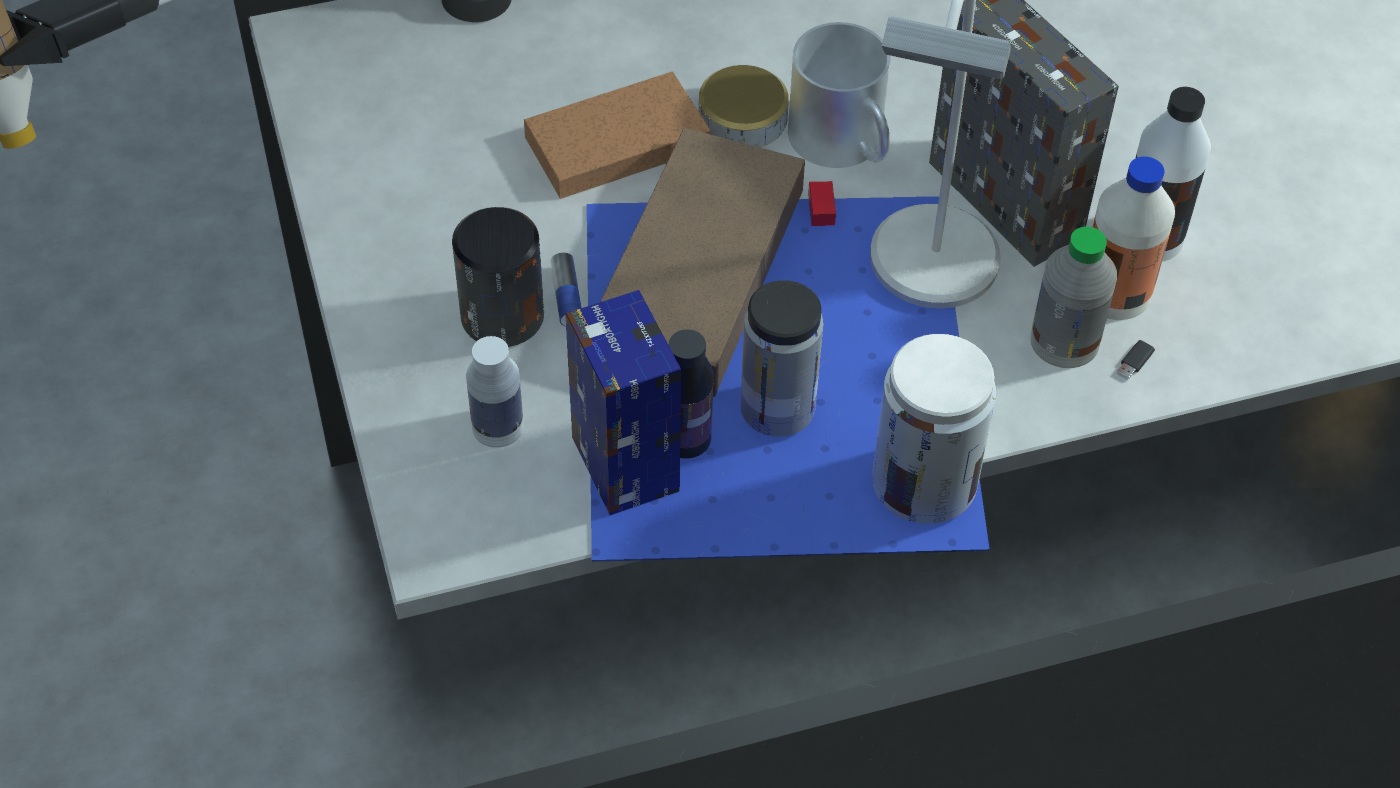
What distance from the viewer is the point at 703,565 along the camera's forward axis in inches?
107.48

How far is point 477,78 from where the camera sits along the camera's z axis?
2.15 metres

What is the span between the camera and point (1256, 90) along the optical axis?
215.0cm

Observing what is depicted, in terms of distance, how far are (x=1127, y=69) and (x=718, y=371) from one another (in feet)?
1.86

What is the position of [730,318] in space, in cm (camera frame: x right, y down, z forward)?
(2.6, -6.5, 191.1)

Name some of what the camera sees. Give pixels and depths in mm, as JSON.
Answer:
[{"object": "bottle", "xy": [494, 394], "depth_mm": 1824}, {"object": "block", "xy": [822, 203], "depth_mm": 2027}]

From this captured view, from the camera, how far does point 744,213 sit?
1983mm

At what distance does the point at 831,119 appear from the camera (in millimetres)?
2030

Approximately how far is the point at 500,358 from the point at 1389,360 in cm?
78.4

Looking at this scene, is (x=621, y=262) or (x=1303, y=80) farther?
(x=1303, y=80)

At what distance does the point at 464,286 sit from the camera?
6.214ft

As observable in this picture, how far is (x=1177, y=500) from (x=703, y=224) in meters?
1.06

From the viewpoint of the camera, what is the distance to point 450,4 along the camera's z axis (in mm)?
2178

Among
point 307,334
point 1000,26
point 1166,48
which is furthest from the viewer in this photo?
point 307,334

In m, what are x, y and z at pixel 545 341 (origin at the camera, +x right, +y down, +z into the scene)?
(-0.136, -0.046, 1.953)

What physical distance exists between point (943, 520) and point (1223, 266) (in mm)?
397

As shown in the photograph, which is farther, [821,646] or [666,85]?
[821,646]

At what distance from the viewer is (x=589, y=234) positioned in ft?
6.64
